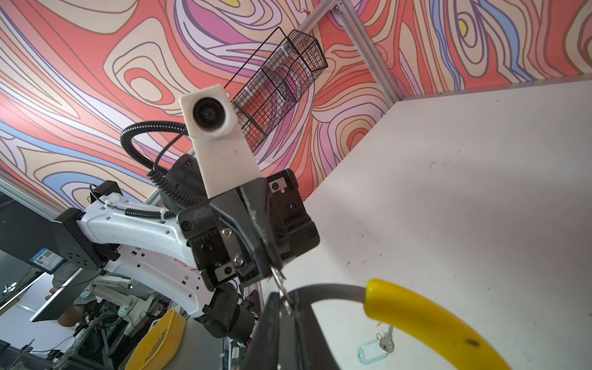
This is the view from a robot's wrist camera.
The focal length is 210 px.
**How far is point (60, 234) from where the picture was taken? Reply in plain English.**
287mm, roughly.

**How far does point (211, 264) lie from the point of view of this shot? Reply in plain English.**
Roughly 173mm.

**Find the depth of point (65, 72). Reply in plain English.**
Its depth is about 549mm.

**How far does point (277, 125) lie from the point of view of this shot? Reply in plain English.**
That's 707mm.

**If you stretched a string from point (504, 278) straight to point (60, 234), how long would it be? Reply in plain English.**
The distance is about 583mm.

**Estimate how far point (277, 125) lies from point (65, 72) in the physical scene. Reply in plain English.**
Roughly 586mm in a straight line.

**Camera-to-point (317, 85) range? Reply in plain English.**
Its depth is about 701mm.

